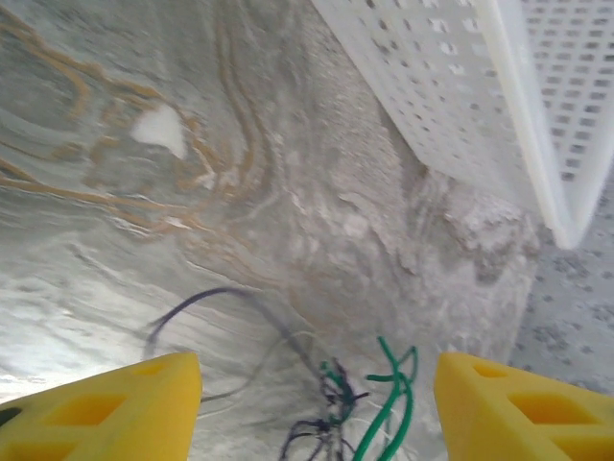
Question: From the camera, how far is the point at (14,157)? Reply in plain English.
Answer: 11.5 cm or so.

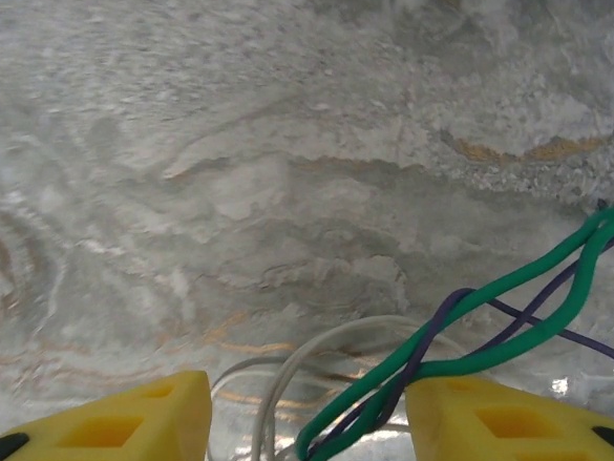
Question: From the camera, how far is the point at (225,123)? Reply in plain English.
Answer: 11.8 cm or so.

